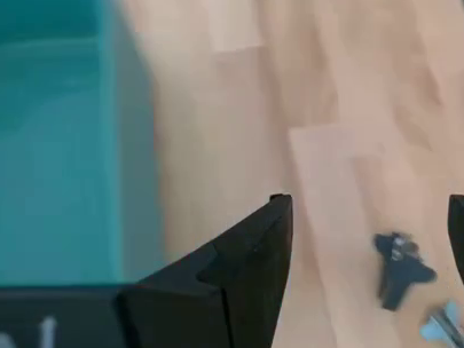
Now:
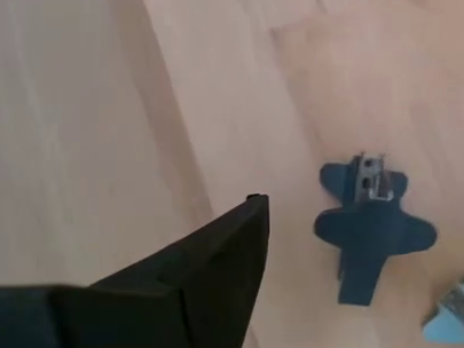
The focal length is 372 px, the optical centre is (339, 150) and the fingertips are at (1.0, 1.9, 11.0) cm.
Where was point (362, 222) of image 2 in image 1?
[396, 266]
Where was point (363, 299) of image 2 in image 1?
[392, 307]
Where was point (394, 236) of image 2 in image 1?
[413, 274]
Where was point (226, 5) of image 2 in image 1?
[332, 142]
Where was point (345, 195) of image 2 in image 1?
[387, 252]
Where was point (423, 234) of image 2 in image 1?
[432, 275]
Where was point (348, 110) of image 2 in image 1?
[391, 207]
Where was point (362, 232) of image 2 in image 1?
[396, 271]
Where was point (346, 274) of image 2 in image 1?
[387, 292]
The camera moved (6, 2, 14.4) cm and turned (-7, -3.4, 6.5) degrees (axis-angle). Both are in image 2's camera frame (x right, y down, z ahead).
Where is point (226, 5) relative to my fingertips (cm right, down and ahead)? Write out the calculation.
In image 1: (332, 142)
Lens distortion: small
With the camera's turn undone = (332, 142) rotated by (7, 3.4, -6.5) degrees = (351, 96)
Parallax in x = 351 - 226 = 125 px
Pixels from centre = 351 - 339 = 12 px
Depth = (focal length * move right - pixels from centre * move ahead) / parallax = (372 * 6 - 12 * 14.4) / 125 = (2232 - 172.8) / 125 = 2059.2 / 125 = 16.5 cm
Right of the camera = (x - centre x) * depth / focal length = (226 - 339) * 16.5 / 372 = -5.0 cm
Down from the camera = (y - centre y) * depth / focal length = (5 - 150) * 16.5 / 372 = -6.4 cm
Offset = (right, down, depth) - fingertips = (-5.0, -6.4, 16.5) - (1.0, 1.9, 11.0) = (-6.0, -8.3, 5.5) cm
Between the fingers? no
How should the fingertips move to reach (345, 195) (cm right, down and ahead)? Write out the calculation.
In image 1: (387, 252)
Lens distortion: small
With the camera's turn undone = (387, 252) rotated by (7, 3.4, -6.5) degrees = (417, 198)
Parallax in x = 417 - 345 = 72 px
Pixels from centre = 417 - 339 = 78 px
Depth = (focal length * move right - pixels from centre * move ahead) / parallax = (372 * 6 - 78 * 14.4) / 72 = (2232 - 1123.2) / 72 = 1108.8 / 72 = 15.4 cm
Right of the camera = (x - centre x) * depth / focal length = (345 - 339) * 15.4 / 372 = 0.2 cm
Down from the camera = (y - centre y) * depth / focal length = (195 - 150) * 15.4 / 372 = 1.9 cm
Offset = (right, down, depth) - fingertips = (0.2, 1.9, 15.4) - (1.0, 1.9, 11.0) = (-0.8, 0.0, 4.4) cm
Between the fingers? no
